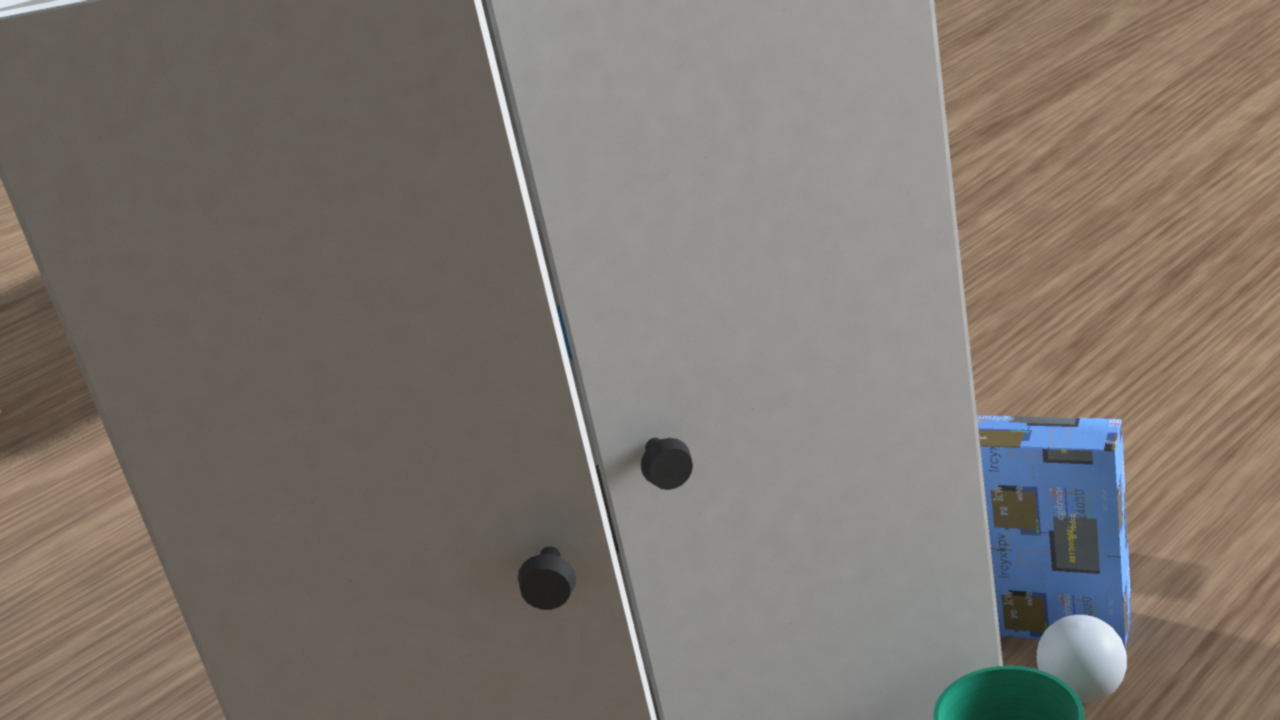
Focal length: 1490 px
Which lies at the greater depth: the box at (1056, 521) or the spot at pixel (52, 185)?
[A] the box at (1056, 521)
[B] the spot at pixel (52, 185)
A
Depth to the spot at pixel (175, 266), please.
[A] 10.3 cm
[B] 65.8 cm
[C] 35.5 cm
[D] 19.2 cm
B
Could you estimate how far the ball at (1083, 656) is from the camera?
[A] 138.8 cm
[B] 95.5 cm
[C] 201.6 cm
B
